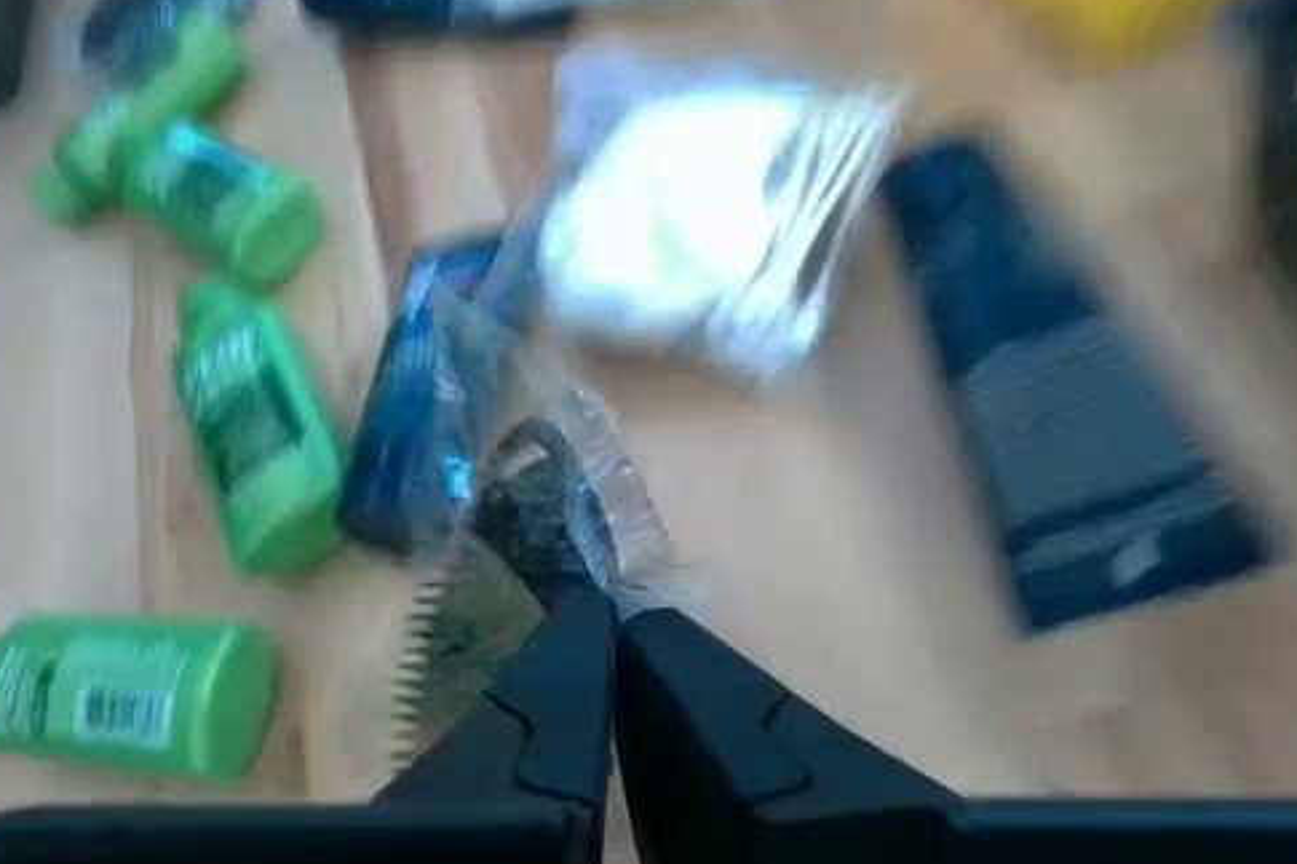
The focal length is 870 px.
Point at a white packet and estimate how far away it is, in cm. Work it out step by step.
Position in the image: (704, 212)
Endpoints: (570, 177), (847, 240)
Size in pixels = sqrt((847 - 570)**2 + (240 - 177)**2) = 284 px
True size ~ 6.9 cm
Depth = focal length * true size / size in pixels = 870 * 6.9 / 284 = 21.1 cm
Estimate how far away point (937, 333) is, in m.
0.176
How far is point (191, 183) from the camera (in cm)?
28.3
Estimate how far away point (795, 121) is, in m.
0.212
